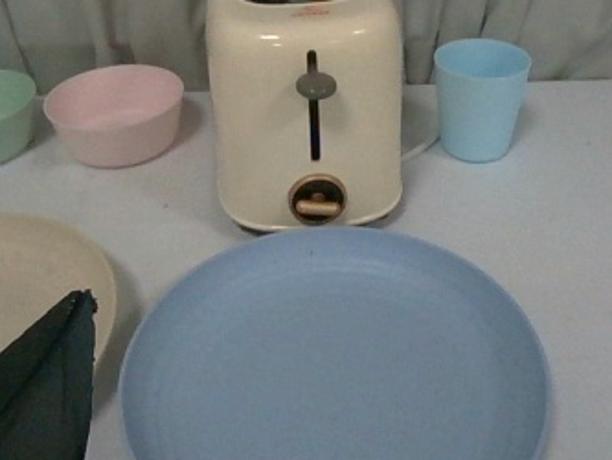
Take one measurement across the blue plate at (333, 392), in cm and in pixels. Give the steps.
Real size ≈ 22.0 cm
Edges: (122, 395), (548, 395)
Apparent size = 548 - 122 = 426 px
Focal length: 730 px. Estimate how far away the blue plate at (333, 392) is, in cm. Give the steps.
Depth = focal length * real size / apparent size = 730 * 22.0 / 426 = 37.7 cm
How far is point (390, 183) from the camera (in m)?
0.51
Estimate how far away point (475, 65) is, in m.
0.62
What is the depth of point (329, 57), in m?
0.46
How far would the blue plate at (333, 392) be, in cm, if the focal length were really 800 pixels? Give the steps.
Depth = focal length * real size / apparent size = 800 * 22.0 / 426 = 41.3 cm
